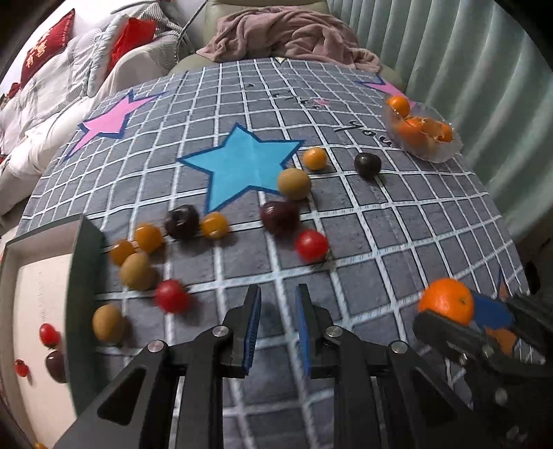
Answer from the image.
**Question:** how wide would u say the red cherry tomato at (311, 245) is
No need to be exact. Reply in plain English.
**Answer:** 22 mm

**Question:** Depth to the red cherry tomato at (311, 245), please. No need to be exact. Reply in plain English.
**Answer:** Somewhere near 137 mm.

